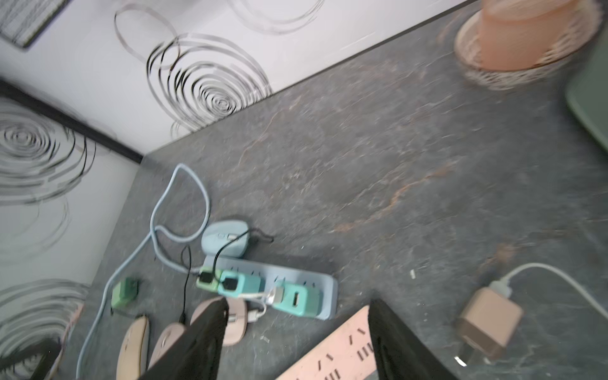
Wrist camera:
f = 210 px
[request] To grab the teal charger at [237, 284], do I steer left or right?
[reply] Hmm, left.
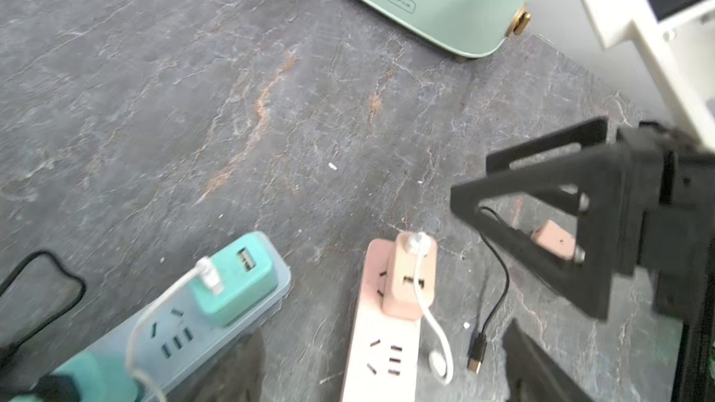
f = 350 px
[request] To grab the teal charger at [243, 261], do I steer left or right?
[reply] Hmm, left.
